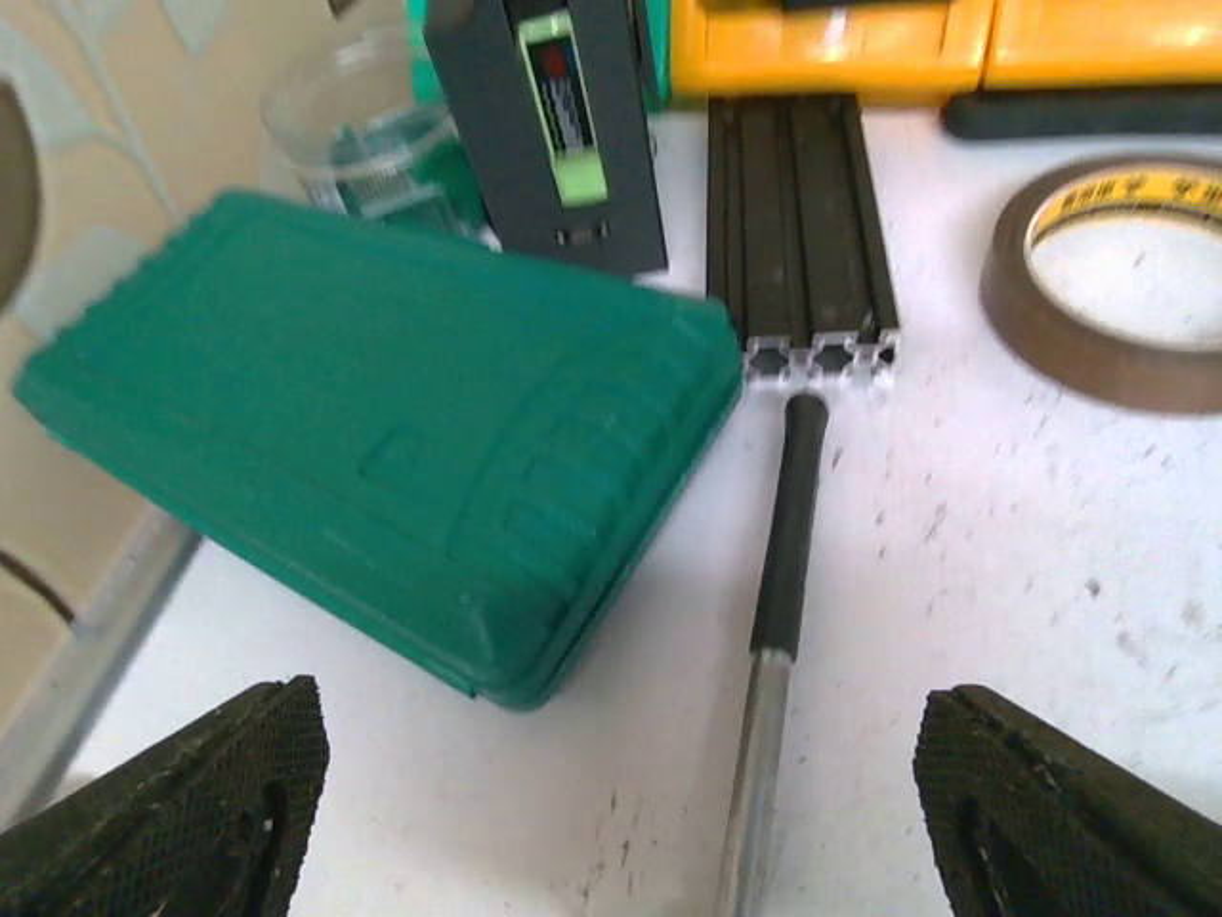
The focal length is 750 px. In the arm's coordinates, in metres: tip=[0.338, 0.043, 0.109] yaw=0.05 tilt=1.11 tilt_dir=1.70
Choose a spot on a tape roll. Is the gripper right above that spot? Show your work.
Tape roll: at (1114, 367)
Spot straight below the gripper: (702, 863)
Gap right in the image ≈ 0.126 m
Gap up in the image ≈ 0.117 m
Image right, in the arm's axes = (cos(yaw), sin(yaw)) = (cos(0.05), sin(0.05)) = (0.999, 0.050)
Image up, in the arm's axes = (-sin(yaw), cos(yaw)) = (-0.050, 0.999)
Move = gap right × image right + gap up × image up = 0.126 × (0.999, 0.050) + 0.117 × (-0.050, 0.999) = (0.120, 0.123) m
Target = tip + move = (0.338, 0.043) + (0.120, 0.123) = (0.458, 0.166) m
Length of the move = √(0.120² + 0.123²) = 0.172 m
Lined up (within 0.02 m)? 0.172 ≥ 0.02, so no
